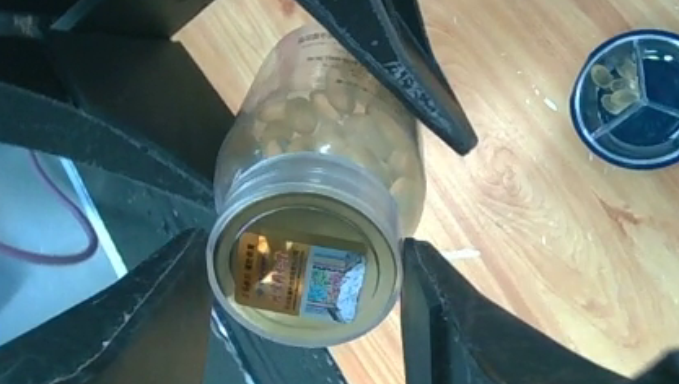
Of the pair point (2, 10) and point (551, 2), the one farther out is point (551, 2).
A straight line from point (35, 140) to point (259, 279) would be 2.5 inches long.
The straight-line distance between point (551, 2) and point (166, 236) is 12.7 inches.
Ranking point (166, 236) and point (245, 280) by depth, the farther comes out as point (166, 236).
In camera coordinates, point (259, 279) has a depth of 5.5 inches.
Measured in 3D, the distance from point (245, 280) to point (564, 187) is 11.8 inches.
